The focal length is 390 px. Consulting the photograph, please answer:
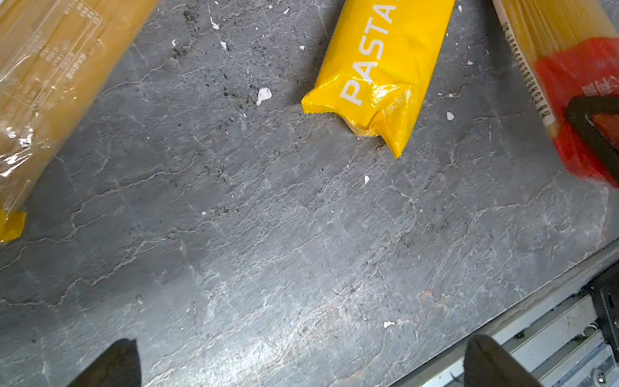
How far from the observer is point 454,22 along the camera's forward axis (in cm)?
32.7

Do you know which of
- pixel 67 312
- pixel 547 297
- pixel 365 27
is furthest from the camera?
pixel 547 297

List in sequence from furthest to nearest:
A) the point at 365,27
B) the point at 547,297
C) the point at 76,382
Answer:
the point at 547,297, the point at 365,27, the point at 76,382

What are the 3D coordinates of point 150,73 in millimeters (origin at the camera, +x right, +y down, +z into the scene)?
(-92, -66, 218)

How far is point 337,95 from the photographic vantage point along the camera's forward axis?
245 mm

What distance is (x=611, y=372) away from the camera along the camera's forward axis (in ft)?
1.208

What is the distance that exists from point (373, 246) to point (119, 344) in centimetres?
20.1

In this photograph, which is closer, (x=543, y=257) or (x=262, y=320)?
(x=262, y=320)

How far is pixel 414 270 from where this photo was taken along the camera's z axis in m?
0.289

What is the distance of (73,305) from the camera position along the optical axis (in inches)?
7.79

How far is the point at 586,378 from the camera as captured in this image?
0.354 meters

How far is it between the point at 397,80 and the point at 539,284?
0.713ft

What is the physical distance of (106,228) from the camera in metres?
0.205

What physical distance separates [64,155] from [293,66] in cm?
14.4

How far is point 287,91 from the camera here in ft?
0.834

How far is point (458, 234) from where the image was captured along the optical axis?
309mm

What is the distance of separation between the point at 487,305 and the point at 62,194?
29.8cm

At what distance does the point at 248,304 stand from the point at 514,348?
0.737 ft

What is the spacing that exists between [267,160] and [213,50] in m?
0.073

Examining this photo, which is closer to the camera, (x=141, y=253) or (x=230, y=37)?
(x=141, y=253)

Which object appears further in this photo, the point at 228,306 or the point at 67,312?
the point at 228,306

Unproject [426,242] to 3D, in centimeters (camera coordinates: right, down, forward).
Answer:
(8.6, 3.2, 29.5)

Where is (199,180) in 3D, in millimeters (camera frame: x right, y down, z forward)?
(-64, -9, 227)
